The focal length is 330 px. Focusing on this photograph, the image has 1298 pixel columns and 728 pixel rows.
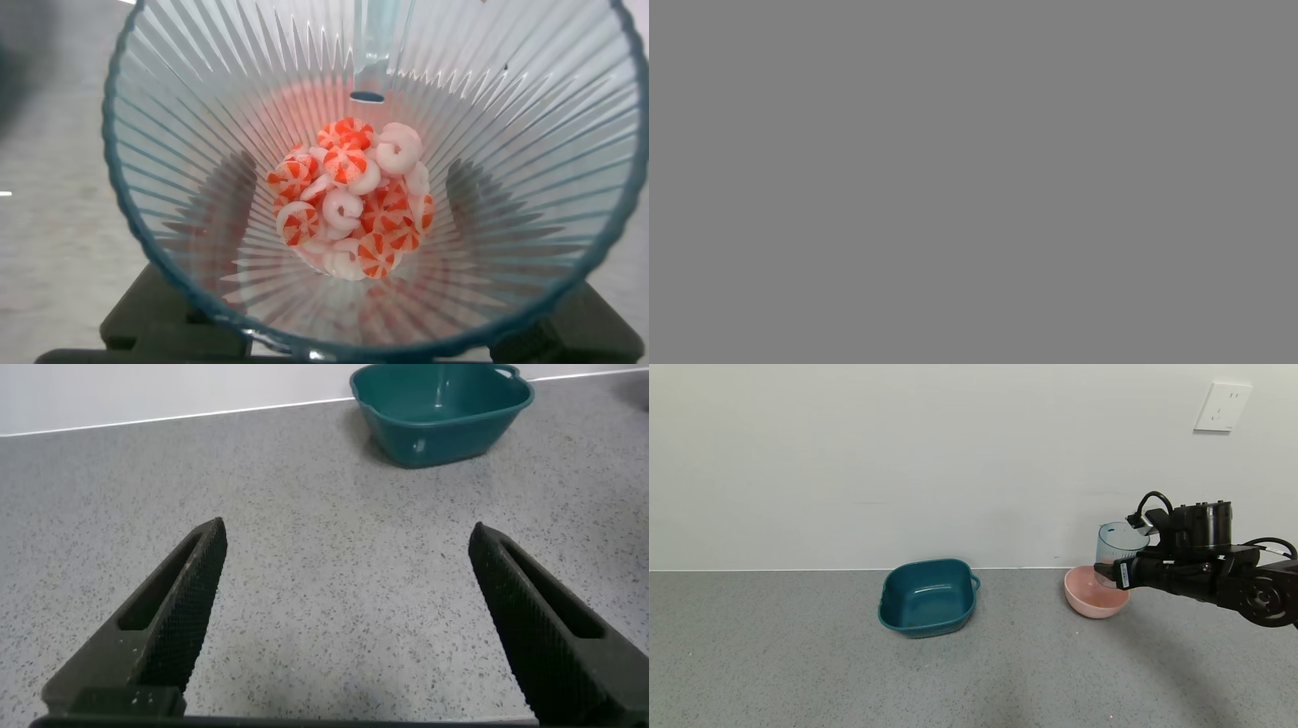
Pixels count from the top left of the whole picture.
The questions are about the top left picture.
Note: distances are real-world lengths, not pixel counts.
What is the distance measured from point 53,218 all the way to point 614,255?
0.493 meters

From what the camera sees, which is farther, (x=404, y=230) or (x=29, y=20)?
(x=29, y=20)

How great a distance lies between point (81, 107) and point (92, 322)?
19.2cm

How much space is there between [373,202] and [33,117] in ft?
1.109

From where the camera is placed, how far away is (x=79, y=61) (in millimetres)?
319

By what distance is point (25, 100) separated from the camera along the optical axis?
30.2cm

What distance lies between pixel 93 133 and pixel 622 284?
0.493m

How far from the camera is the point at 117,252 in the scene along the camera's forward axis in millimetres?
267

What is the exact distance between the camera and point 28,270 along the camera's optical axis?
258 mm

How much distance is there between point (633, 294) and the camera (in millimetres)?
287

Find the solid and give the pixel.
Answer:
(353, 206)

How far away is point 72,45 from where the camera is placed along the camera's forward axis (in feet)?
1.064

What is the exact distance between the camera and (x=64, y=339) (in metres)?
0.245

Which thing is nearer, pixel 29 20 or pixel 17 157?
pixel 17 157

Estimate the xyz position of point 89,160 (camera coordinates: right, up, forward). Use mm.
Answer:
(-206, 23, 289)

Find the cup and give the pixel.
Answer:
(193, 152)

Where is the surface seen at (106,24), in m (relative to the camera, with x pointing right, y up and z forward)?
(-0.222, 0.166, 0.335)

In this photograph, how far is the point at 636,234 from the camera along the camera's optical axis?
305 millimetres

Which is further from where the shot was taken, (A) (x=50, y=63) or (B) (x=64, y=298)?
(A) (x=50, y=63)
